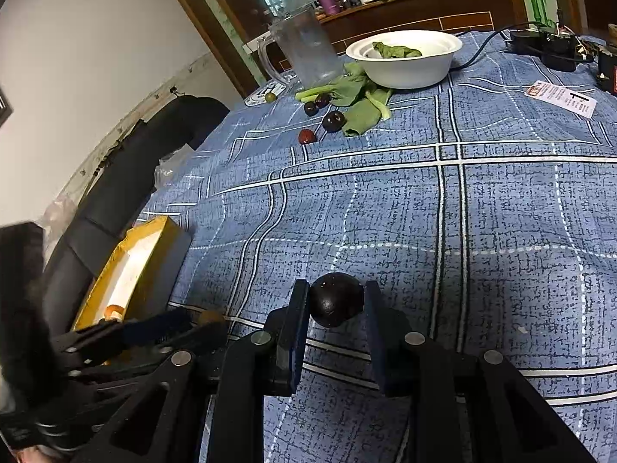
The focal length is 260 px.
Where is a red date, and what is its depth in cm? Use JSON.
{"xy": [307, 136], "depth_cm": 29.9}
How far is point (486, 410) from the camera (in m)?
0.046
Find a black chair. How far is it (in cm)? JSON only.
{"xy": [135, 163], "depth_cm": 91.6}
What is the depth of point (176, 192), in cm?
38.3
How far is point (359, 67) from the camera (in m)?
0.364
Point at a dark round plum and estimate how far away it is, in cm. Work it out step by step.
Position in the image: (336, 300)
Opposite edges: (336, 272), (336, 327)
Span in pixels = 327 − 272 = 55 px
Physical span ≈ 2.6 cm
Distance from the camera = focal length × physical span / span in pixels = 260 × 2.6 / 55 = 12.3 cm
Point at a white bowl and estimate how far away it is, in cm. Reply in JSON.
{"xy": [412, 73], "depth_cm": 25.7}
